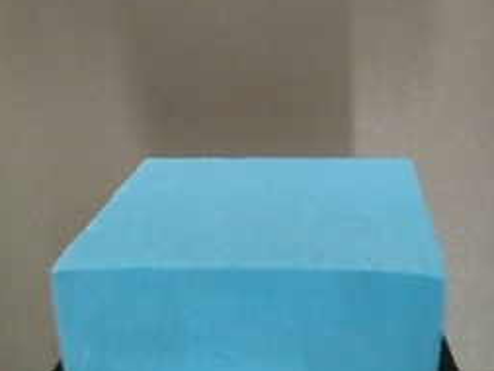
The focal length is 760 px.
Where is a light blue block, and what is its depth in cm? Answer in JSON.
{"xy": [250, 303], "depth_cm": 11.4}
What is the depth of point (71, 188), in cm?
24.3
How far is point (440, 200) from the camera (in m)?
0.242
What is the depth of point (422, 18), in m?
0.235
